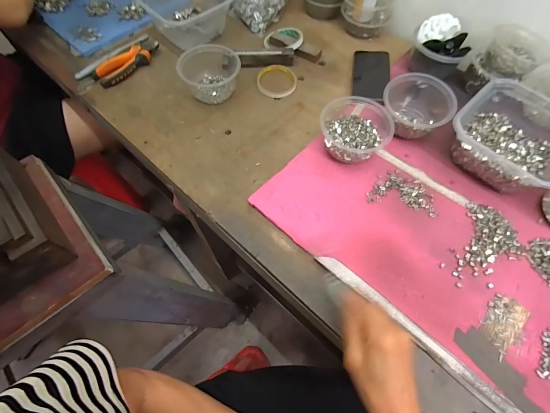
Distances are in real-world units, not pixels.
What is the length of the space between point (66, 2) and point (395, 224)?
0.886 metres

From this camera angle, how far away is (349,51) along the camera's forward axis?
2.114 ft

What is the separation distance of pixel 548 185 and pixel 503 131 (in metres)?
0.139

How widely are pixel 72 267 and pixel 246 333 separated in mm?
708

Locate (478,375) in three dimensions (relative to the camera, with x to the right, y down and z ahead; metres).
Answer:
(0.250, 0.207, 0.358)

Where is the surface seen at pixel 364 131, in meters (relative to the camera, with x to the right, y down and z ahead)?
(0.151, -0.126, 0.491)

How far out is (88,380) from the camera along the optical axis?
25.5 cm

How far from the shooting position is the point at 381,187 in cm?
47.5

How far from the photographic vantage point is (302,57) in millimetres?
628

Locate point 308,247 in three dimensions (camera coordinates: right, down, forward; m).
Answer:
(0.049, 0.062, 0.433)

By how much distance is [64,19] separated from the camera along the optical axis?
2.185ft

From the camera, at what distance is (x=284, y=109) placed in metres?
0.574

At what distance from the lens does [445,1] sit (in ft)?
1.979

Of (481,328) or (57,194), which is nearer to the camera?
(481,328)

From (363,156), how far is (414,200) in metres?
0.107

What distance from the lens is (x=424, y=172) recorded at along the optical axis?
0.496 meters

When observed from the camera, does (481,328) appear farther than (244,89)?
No

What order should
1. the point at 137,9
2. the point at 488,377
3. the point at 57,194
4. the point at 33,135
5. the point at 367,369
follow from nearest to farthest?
the point at 367,369 < the point at 488,377 < the point at 57,194 < the point at 137,9 < the point at 33,135

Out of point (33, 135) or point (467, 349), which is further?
point (33, 135)

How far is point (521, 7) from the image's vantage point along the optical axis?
0.523 metres

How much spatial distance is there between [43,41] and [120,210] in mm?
418

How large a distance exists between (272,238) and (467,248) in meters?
0.289

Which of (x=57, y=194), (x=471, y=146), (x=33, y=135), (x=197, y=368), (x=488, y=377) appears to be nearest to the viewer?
(x=488, y=377)
